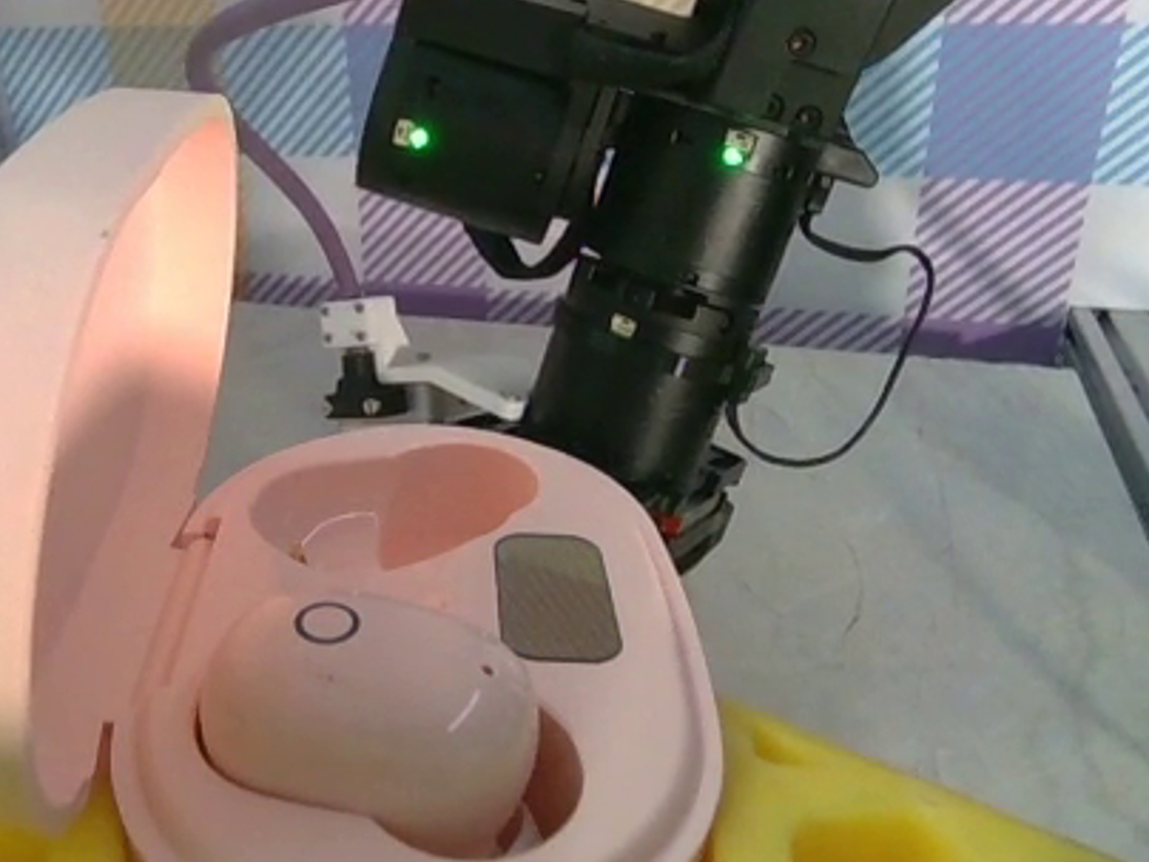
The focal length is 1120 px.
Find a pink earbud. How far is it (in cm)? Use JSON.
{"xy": [368, 704], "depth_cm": 6.5}
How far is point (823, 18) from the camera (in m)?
0.268
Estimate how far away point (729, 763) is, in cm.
7.2
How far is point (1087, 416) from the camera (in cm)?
54.4
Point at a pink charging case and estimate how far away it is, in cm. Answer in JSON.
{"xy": [109, 624], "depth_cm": 7.8}
